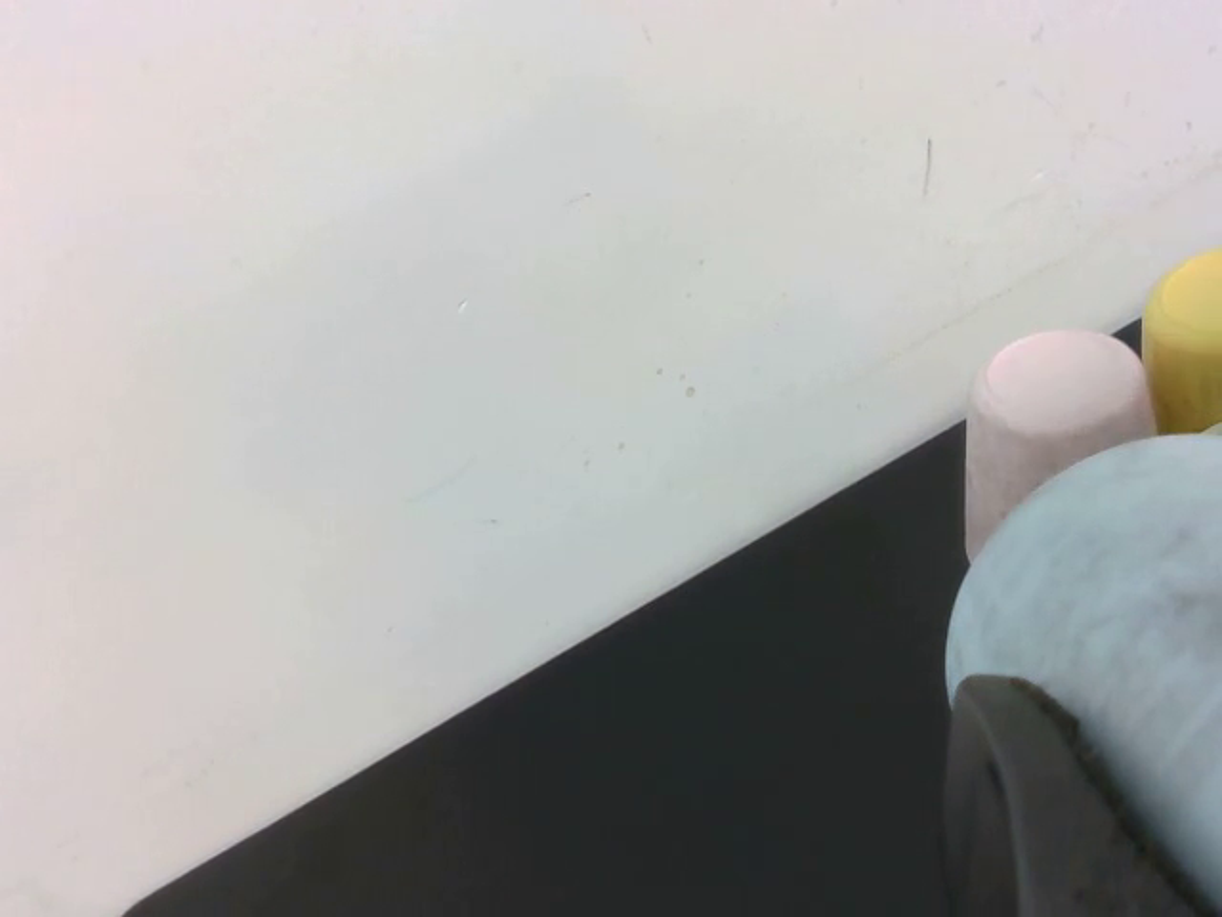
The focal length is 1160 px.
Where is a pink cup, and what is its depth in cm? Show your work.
Position in the image: (1051, 430)
Opposite edges: (966, 467), (1135, 353)
Size in pixels = √((1135 - 966)² + (467 - 353)²) = 204 px
True size ≈ 7.5 cm
Distance = focal length · true size / size in pixels = 1160 · 7.5 / 204 = 42.6 cm
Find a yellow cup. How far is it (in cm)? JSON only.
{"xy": [1188, 335], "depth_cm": 42.7}
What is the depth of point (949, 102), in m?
0.571
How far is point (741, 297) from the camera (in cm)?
57.4
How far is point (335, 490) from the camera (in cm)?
53.7
